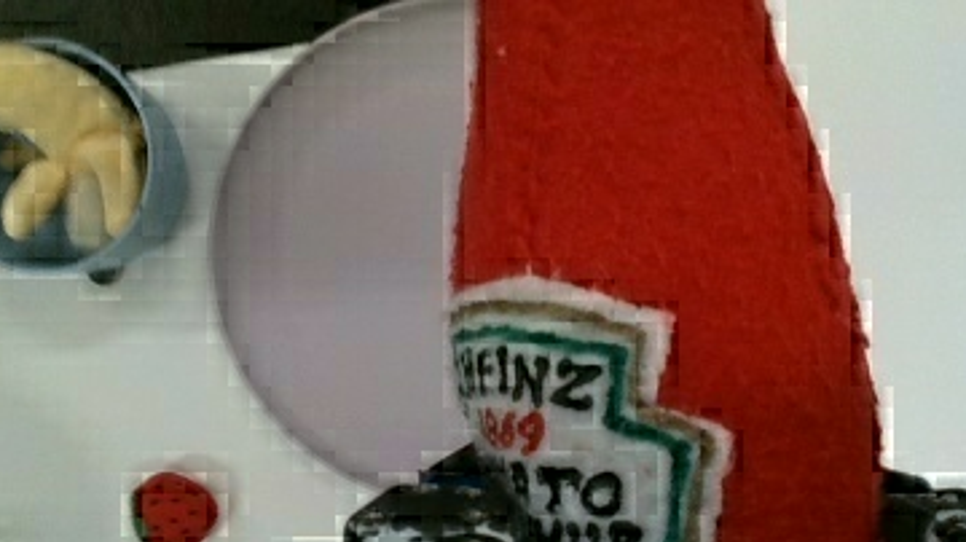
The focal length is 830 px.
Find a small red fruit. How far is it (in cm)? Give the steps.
Pixel: (173, 503)
Edges: (142, 484), (199, 541)
Apparent span = sqrt((199 - 142)**2 + (541 - 484)**2) = 81 px
Actual span ~ 4.2 cm
Depth = focal length * actual span / apparent span = 830 * 4.2 / 81 = 43.0 cm
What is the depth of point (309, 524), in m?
0.432
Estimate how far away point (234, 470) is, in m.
0.432
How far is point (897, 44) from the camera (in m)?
0.407
